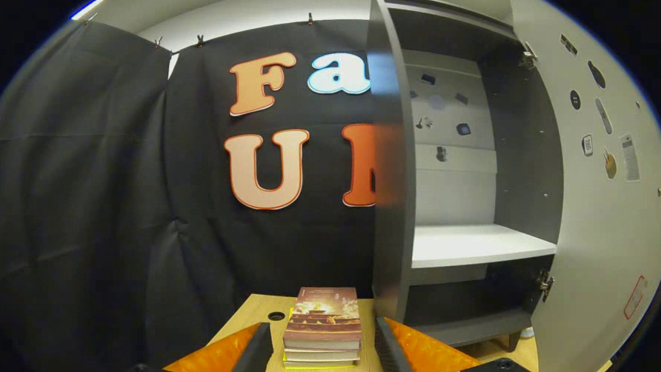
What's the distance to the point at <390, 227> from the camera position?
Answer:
Around 0.427 m.
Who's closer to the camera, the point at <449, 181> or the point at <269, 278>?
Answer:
Looks like the point at <449, 181>.
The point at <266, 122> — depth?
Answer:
It's about 0.817 m away.
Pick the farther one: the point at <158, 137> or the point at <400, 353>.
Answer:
the point at <158, 137>
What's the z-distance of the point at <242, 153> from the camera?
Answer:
About 0.818 m.
